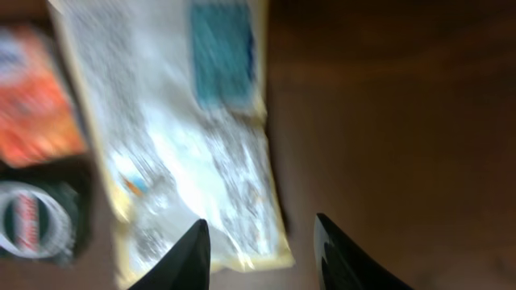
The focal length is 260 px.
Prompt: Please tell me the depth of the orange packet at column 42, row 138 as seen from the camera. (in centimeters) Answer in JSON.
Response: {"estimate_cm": 16.3}

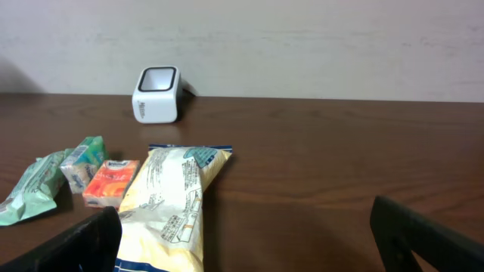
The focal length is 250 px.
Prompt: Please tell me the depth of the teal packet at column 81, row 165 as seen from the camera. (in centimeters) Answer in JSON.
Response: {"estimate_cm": 32.3}

